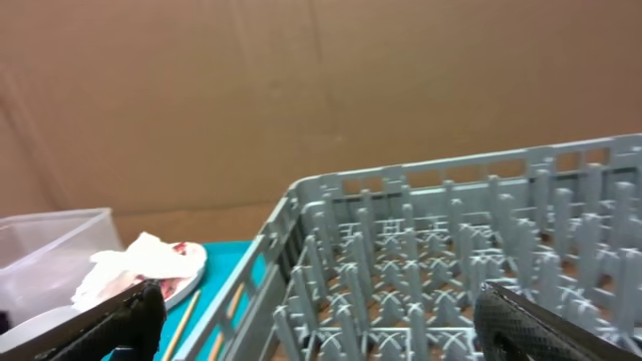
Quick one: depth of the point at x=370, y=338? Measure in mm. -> Approx. 316 millimetres
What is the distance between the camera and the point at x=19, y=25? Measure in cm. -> Approx. 70.3 centimetres
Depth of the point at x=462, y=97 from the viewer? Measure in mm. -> Approx. 551 millimetres
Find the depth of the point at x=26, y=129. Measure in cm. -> Approx. 81.8 centimetres
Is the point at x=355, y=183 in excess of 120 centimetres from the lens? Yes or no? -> No
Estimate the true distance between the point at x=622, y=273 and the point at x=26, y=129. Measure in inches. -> Approx. 45.1 inches
